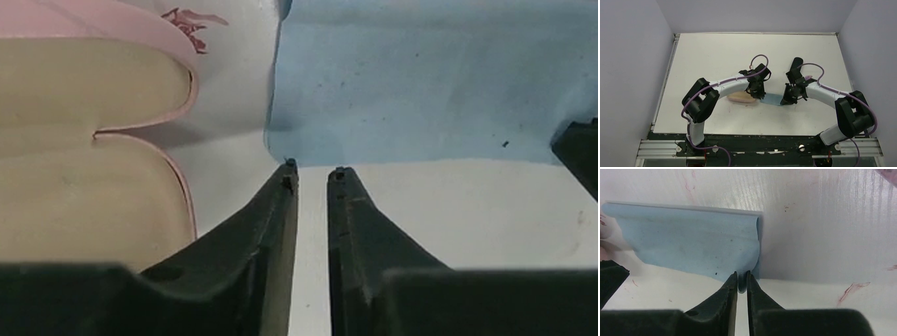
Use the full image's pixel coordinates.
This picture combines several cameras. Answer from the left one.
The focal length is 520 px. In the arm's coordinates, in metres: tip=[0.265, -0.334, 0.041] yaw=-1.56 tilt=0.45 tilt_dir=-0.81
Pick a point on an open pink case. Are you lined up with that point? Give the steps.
Open pink case: pixel (35, 120)
Where the gripper would land: (294, 130)
Gap right in the picture ≈ -0.070 m
Gap up in the picture ≈ 0.024 m
Picture right, in the arm's axes = (cos(yaw), sin(yaw)) = (cos(-1.56), sin(-1.56)) = (0.011, -1.000)
Picture up, in the arm's axes = (-sin(yaw), cos(yaw)) = (1.000, 0.011)
Move = gap right * picture right + gap up * picture up = -0.070 * (0.011, -1.000) + 0.024 * (1.000, 0.011) = (0.023, 0.070) m
Target = tip + move = (0.265, -0.334) + (0.023, 0.070) = (0.288, -0.264) m
Length of the move = sqrt(0.023^2 + 0.070^2) = 0.074 m
Lined up (within 0.02 m)? 0.074 >= 0.02, so no
